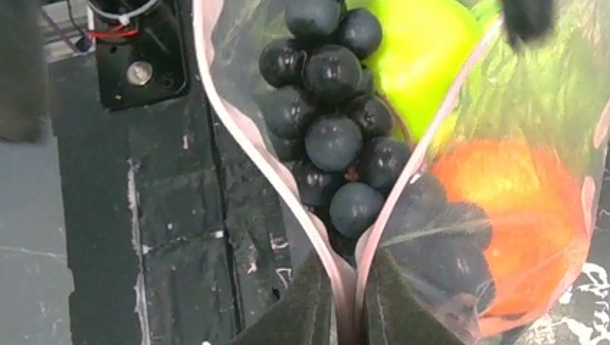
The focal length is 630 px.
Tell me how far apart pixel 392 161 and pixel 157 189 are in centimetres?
32.4

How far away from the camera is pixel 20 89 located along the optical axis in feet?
0.374

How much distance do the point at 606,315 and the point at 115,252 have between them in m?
0.341

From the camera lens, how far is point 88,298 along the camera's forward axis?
0.458 metres

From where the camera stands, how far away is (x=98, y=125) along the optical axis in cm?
49.6

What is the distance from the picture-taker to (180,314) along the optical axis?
443mm

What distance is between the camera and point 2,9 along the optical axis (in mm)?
113

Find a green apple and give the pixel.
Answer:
(425,43)

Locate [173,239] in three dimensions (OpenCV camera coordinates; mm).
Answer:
(-94, 48, 460)

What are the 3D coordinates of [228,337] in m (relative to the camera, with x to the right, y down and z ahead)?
(-0.052, 0.113, 0.434)

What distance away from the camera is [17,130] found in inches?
4.45

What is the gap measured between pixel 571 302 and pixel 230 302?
0.753ft

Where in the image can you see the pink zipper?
(216, 15)

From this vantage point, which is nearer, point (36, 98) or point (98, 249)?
point (36, 98)

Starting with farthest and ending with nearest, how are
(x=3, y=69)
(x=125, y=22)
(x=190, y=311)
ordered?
(x=125, y=22) > (x=190, y=311) > (x=3, y=69)

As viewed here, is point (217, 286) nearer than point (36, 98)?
No

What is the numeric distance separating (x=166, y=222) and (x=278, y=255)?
8.8 centimetres

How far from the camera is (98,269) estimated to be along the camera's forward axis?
462mm

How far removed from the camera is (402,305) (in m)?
0.106
